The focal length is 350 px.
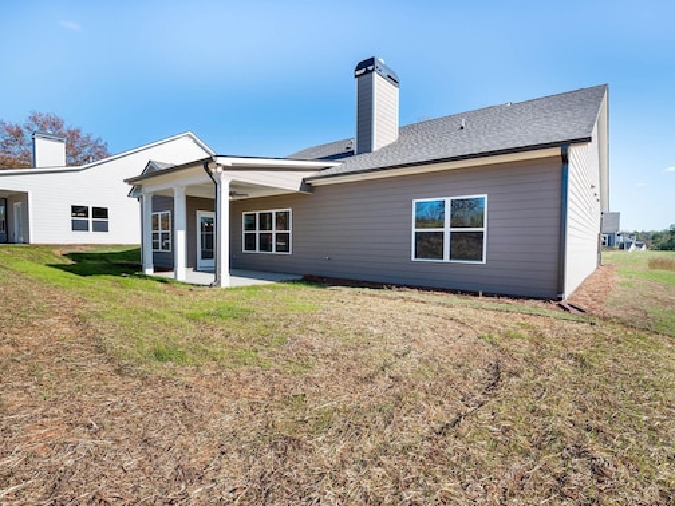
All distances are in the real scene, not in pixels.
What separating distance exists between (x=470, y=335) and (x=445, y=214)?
412 centimetres

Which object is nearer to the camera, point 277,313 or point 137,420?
point 137,420

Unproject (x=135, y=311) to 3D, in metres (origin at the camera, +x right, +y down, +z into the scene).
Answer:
(-2.98, 0.86, 5.42)

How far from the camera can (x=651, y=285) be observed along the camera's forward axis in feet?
29.7

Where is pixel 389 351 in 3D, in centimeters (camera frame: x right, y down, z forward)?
(59, 108, 380)

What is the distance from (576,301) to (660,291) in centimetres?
400

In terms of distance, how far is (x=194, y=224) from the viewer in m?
13.8

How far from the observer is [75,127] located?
31983 millimetres

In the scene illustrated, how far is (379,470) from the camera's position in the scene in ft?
6.19

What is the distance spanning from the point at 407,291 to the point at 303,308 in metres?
3.11

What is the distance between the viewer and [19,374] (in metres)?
3.02

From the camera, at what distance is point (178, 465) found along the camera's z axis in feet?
6.31

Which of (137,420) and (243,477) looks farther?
(137,420)

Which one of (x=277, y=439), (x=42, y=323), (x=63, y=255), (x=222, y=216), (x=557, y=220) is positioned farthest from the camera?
(x=63, y=255)

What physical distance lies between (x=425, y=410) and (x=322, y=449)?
2.91 ft

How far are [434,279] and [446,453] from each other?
6.38 meters

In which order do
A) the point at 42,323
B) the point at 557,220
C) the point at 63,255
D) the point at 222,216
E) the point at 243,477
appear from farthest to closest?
the point at 63,255
the point at 222,216
the point at 557,220
the point at 42,323
the point at 243,477

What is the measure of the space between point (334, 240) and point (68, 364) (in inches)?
293

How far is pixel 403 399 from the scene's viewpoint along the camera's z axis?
2720 mm

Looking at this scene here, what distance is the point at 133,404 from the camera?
8.52 ft

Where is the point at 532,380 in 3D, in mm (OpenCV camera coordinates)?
(1797, 1166, 3061)

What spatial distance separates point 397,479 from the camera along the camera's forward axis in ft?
5.95

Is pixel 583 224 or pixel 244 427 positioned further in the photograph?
pixel 583 224
